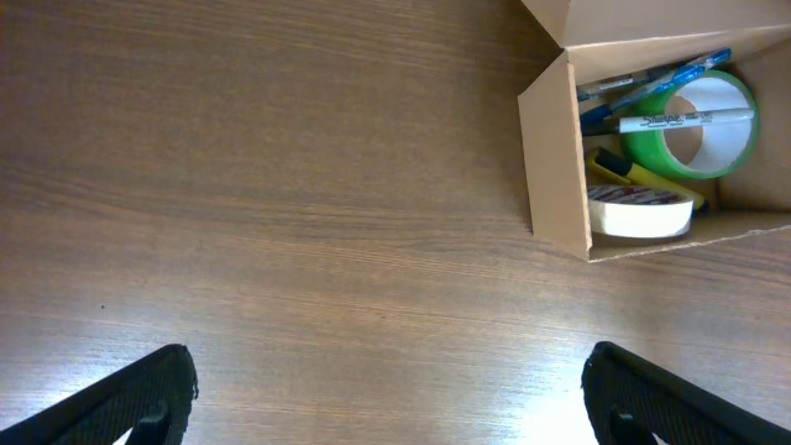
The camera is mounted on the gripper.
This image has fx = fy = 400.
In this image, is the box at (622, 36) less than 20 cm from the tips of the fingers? no
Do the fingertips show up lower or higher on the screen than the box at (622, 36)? lower
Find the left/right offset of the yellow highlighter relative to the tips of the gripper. 19.9 cm right
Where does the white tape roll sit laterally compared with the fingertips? 18.0 cm right
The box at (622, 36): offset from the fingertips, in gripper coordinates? 15.8 cm right, 6.7 cm up, 23.7 cm forward
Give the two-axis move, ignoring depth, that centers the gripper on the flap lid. 13.1 cm right, 7.6 cm up
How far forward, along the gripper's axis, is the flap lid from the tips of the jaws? 24.1 cm
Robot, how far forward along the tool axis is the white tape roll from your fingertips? 20.3 cm
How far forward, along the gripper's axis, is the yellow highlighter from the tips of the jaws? 27.7 cm
